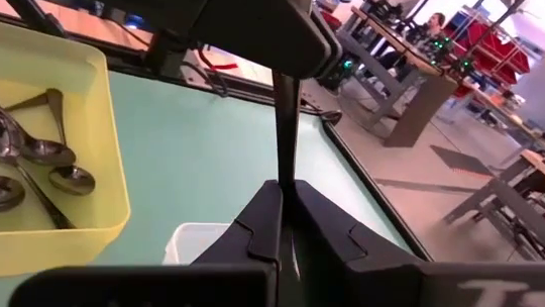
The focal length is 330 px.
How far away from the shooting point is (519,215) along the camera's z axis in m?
2.301

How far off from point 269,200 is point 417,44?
3.982 meters

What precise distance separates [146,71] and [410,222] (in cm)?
237.5

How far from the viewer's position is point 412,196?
2778 millimetres

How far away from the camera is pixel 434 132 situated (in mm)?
4481

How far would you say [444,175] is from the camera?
3.565 metres

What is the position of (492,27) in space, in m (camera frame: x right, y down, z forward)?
(2.599, -1.489, 3.873)

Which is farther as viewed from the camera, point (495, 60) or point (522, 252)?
point (495, 60)

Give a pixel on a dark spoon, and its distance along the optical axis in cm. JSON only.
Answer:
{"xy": [285, 128], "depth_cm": 9.5}

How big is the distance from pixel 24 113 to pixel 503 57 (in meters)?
5.201

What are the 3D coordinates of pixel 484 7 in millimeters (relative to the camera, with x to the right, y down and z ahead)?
(2514, -1727, 3861)

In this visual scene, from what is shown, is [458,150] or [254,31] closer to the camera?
[254,31]

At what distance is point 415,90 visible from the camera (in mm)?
3227

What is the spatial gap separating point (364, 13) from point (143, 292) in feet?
13.672

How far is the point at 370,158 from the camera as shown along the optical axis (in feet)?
9.540

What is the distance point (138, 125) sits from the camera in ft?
1.386

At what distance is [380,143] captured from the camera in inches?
129.04

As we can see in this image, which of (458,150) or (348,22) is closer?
(348,22)
